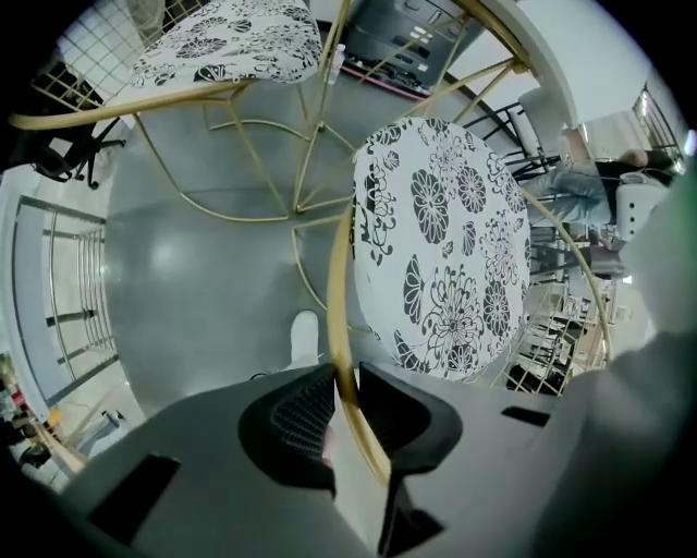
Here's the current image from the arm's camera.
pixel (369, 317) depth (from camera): 0.143 meters
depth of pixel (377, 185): 0.136 meters
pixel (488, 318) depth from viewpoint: 0.221 meters
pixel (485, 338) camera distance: 0.211 meters
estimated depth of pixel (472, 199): 0.225 meters
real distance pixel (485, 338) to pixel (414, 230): 0.215 meters
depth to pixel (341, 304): 0.111 meters
